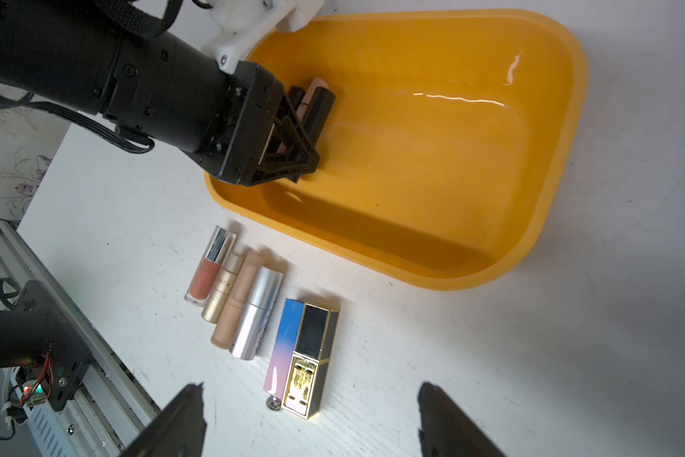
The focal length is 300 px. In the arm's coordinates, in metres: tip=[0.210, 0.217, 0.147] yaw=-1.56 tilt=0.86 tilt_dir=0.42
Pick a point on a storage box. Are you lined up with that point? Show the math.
Storage box: pixel (474, 161)
Going straight down, the gripper lands at: (387, 363)
Gap right in the picture ~ 0.075 m
Gap up in the picture ~ 0.135 m
Picture right, in the arm's axes = (cos(yaw), sin(yaw)) = (cos(-1.56), sin(-1.56)) = (0.011, -1.000)
Picture up, in the arm's axes = (-sin(yaw), cos(yaw)) = (1.000, 0.011)
Move = gap right * picture right + gap up * picture up = 0.075 * (0.011, -1.000) + 0.135 * (1.000, 0.011) = (0.136, -0.074) m
New position = tip + move = (0.210, 0.217) + (0.136, -0.074) = (0.346, 0.143) m
Distance to move = sqrt(0.136**2 + (-0.074)**2) = 0.155 m
Lined up (within 0.02 m)? 0.155 >= 0.02, so no
